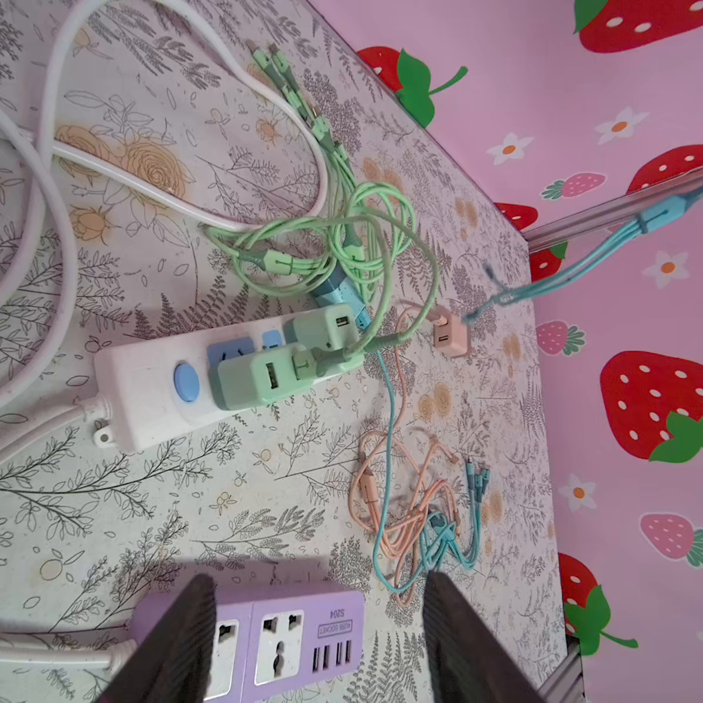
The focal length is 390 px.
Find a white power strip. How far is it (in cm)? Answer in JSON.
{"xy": [153, 376], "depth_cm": 20.1}
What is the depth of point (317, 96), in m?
0.37
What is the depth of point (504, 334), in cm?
61.7
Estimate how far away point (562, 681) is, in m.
0.59
